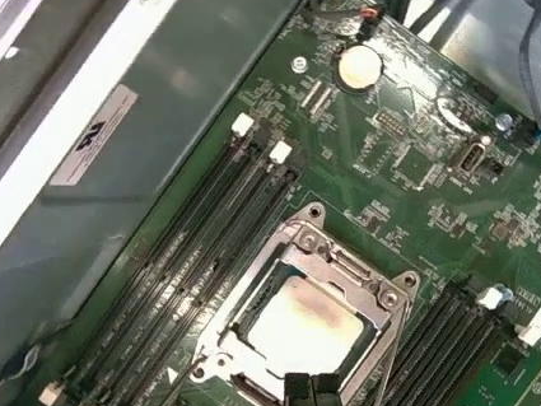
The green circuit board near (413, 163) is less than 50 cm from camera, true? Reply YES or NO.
YES.
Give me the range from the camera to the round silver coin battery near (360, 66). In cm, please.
23.1
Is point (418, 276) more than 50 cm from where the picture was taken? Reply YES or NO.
NO.
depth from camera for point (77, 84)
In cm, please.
8.9
